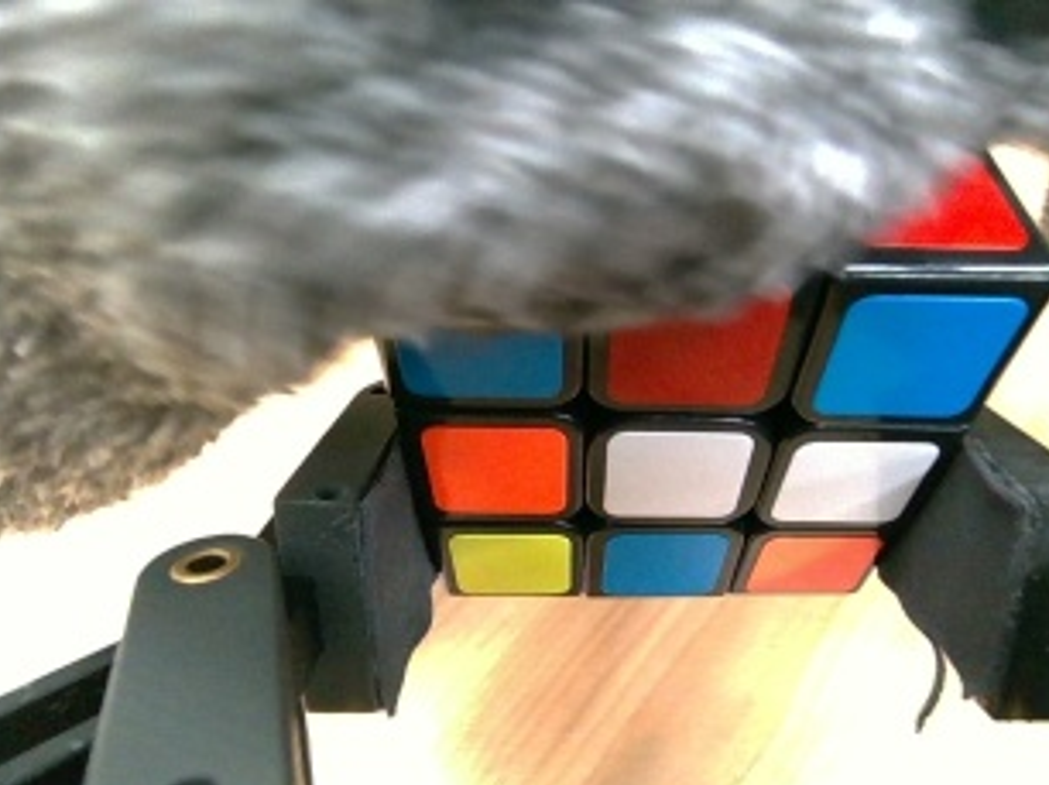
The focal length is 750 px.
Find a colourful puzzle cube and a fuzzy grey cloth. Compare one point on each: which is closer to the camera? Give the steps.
Colourful puzzle cube: at (677, 454), depth ≈ 8.4 cm
Fuzzy grey cloth: at (368, 190), depth ≈ 4.9 cm
Comparison: 4.9 < 8.4
Closer: fuzzy grey cloth
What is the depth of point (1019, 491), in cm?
7.5
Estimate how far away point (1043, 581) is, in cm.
7.4
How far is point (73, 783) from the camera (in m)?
0.06
